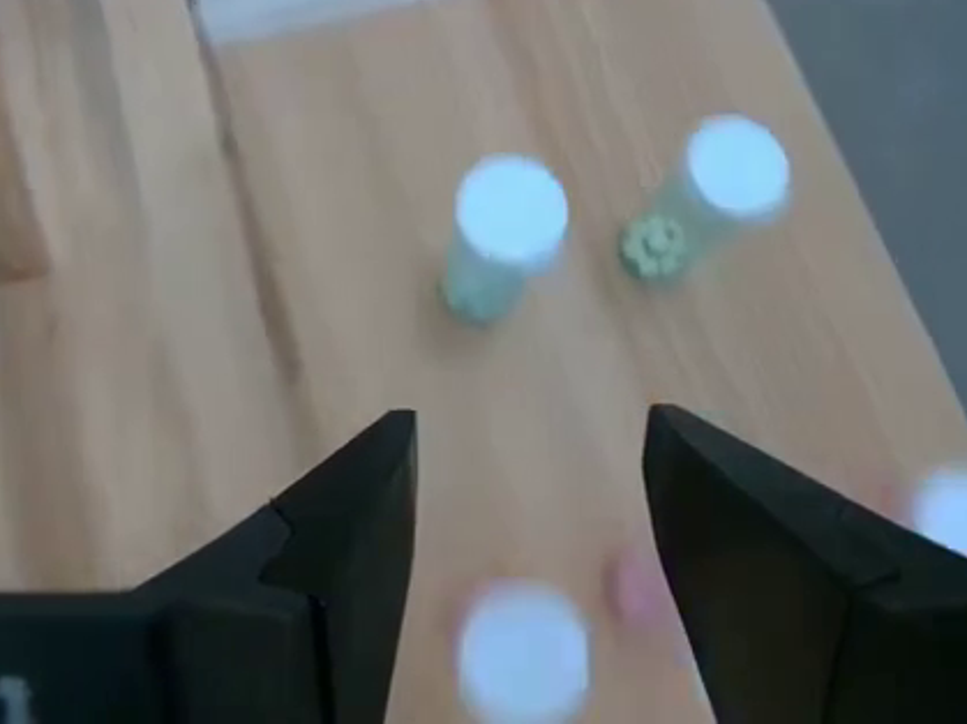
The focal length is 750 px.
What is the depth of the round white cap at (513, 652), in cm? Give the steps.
Actual span ≈ 2.5 cm
Opposite edges: (460, 652), (587, 652)
Span in pixels = 587 - 460 = 127 px
Depth = focal length · actual span / span in pixels = 750 · 2.5 / 127 = 14.8 cm
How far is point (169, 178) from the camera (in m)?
0.380
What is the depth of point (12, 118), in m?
0.378
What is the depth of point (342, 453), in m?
0.089
